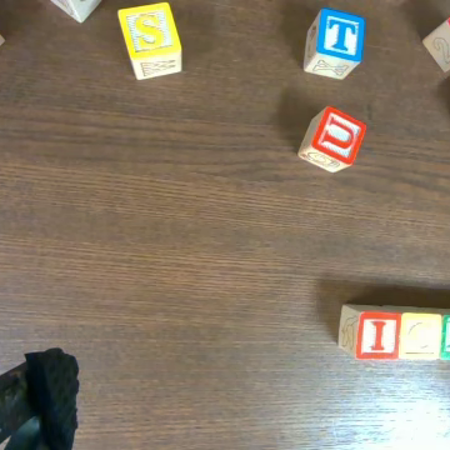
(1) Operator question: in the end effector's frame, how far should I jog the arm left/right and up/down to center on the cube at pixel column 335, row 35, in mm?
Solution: 38 millimeters to the right, 68 millimeters up
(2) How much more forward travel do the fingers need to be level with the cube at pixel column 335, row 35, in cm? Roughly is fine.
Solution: 22 centimeters
